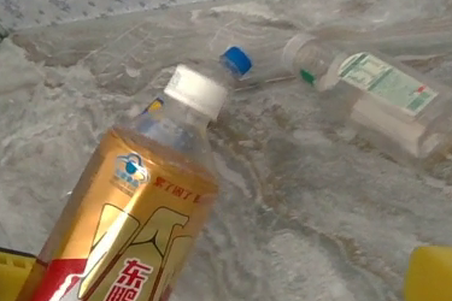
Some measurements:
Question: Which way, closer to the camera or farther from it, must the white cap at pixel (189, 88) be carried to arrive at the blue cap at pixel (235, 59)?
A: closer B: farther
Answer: B

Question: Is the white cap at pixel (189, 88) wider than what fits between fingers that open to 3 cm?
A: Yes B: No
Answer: B

